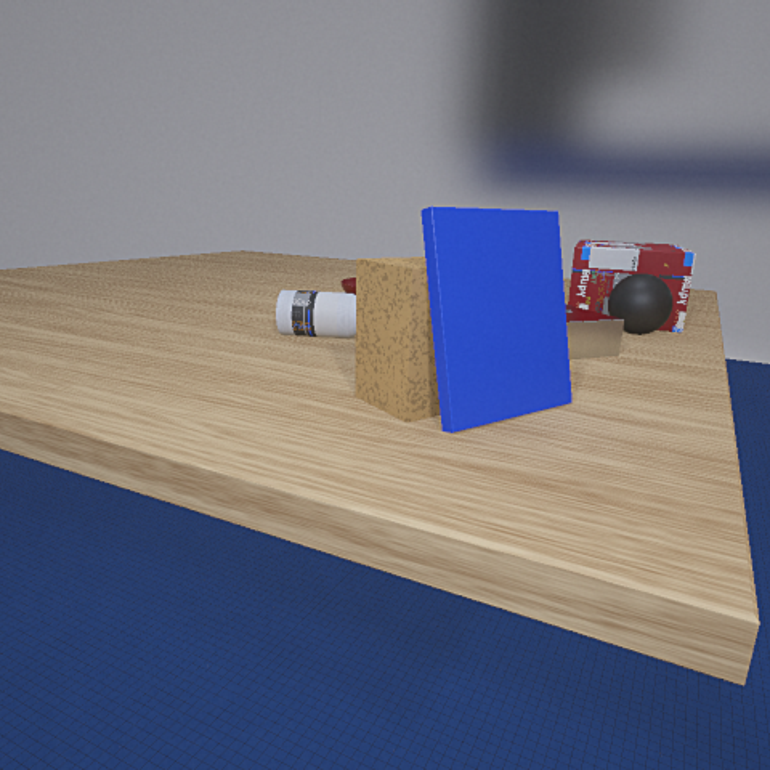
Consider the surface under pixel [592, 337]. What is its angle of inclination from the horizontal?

90°.

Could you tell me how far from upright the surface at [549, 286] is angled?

13°.

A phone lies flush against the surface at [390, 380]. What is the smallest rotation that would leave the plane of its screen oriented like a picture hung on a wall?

0°.

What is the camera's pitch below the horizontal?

17°.

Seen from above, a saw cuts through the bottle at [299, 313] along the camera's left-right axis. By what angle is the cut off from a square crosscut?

82°.

